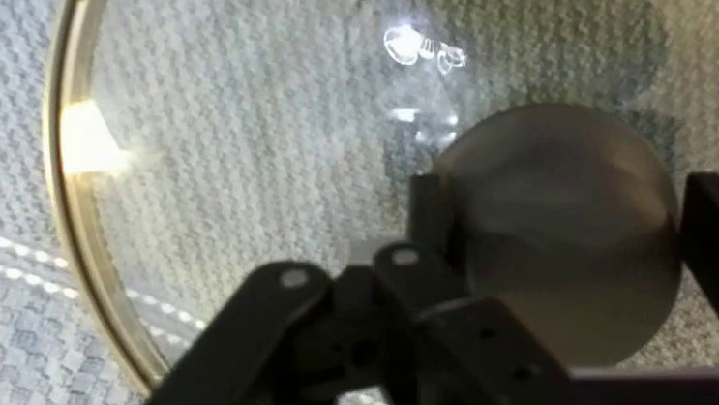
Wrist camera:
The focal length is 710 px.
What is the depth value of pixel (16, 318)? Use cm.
23.1
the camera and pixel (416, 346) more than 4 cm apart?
yes
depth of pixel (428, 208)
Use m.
0.144
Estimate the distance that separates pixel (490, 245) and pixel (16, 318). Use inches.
6.1
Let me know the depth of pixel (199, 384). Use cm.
9.6
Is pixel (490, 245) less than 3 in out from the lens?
no
